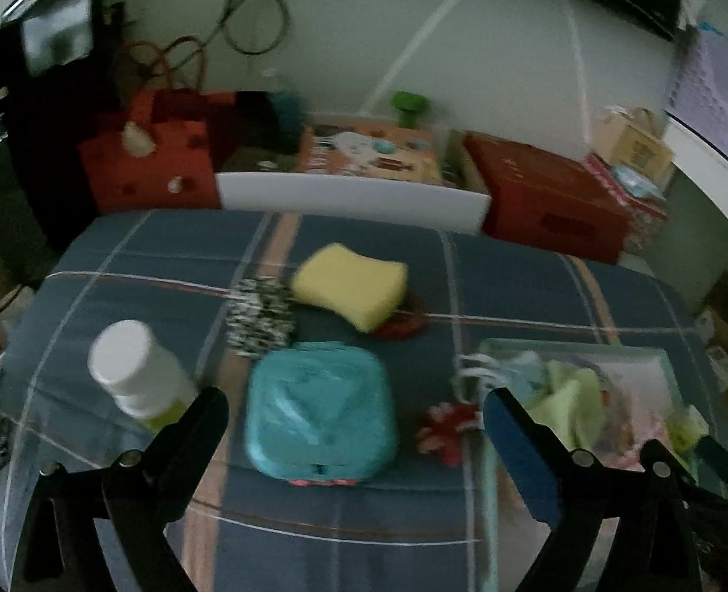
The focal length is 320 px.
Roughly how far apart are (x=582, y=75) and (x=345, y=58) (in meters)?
0.544

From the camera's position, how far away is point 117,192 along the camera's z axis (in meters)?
0.431

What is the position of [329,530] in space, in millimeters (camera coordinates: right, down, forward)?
(-23, 168, 187)

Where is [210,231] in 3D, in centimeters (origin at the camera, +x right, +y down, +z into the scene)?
(-19.9, -8.4, 38.3)

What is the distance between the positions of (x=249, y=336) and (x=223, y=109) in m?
0.373

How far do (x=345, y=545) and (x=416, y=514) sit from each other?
0.058 metres

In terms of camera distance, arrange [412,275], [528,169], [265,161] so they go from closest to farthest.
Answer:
[412,275] < [265,161] < [528,169]

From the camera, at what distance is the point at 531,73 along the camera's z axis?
51.8 centimetres

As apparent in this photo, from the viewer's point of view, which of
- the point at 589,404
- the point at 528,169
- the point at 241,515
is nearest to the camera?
the point at 241,515

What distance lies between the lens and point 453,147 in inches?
24.83

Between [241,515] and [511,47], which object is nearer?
[241,515]

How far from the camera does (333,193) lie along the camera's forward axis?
0.439 m

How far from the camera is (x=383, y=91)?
1.947 feet

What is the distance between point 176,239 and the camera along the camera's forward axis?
367 mm

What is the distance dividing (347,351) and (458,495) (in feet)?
0.488

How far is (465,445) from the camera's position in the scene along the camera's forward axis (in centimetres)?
23.8

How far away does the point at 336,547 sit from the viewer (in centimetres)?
17.9

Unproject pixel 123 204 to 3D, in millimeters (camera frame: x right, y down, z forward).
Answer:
(-430, -167, 449)

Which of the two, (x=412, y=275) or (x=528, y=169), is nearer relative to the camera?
(x=412, y=275)

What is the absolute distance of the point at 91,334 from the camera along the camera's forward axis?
0.844 ft

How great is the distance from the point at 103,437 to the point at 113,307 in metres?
0.150

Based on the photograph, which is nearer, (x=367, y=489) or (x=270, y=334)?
(x=367, y=489)

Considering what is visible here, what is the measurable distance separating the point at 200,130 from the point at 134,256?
0.643 ft
